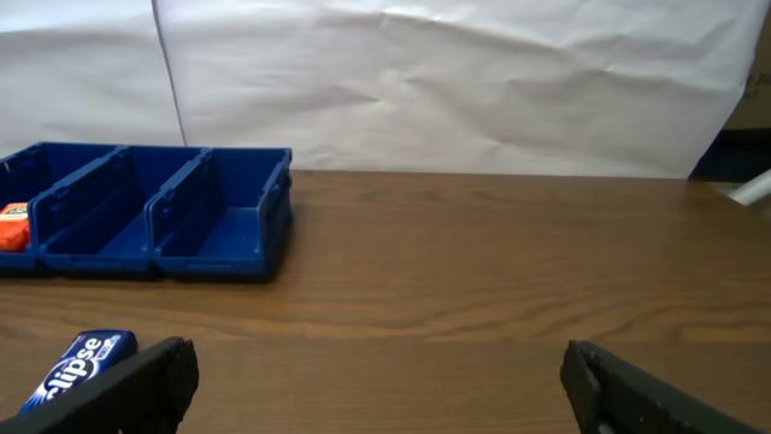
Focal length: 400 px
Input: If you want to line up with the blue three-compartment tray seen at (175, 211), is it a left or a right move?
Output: left
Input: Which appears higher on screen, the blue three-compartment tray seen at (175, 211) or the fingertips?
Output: the blue three-compartment tray seen at (175, 211)
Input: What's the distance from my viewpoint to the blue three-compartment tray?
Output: ~36.9 centimetres
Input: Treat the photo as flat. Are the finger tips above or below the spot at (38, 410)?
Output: above
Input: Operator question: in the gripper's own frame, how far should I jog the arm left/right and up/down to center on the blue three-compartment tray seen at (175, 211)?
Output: 20.0 centimetres left; 9.3 centimetres down
